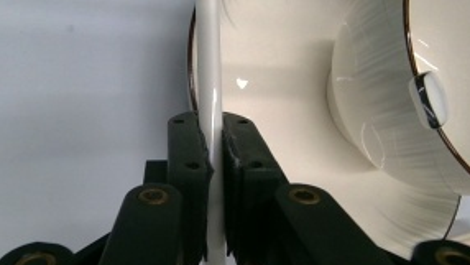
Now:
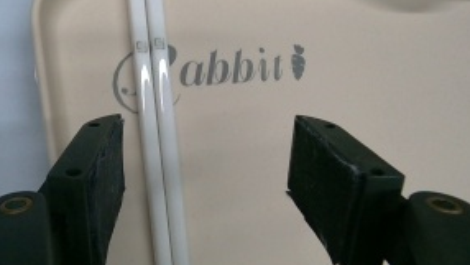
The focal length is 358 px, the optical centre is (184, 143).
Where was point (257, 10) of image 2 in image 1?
out of view
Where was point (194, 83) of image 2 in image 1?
out of view
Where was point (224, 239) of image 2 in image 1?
out of view
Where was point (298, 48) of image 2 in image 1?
out of view
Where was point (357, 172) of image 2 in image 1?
on the gripper
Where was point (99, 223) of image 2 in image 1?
on the gripper
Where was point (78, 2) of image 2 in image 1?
out of view
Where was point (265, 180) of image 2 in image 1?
out of view
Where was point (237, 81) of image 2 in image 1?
out of view
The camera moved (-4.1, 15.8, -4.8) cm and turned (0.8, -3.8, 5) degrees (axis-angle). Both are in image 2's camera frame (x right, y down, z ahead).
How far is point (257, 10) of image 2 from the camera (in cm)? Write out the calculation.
In image 1: out of view, so can't triangulate
Estimated depth ~ 18.1 cm
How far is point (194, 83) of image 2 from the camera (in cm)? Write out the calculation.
In image 1: out of view, so can't triangulate
Estimated depth ~ 15.8 cm
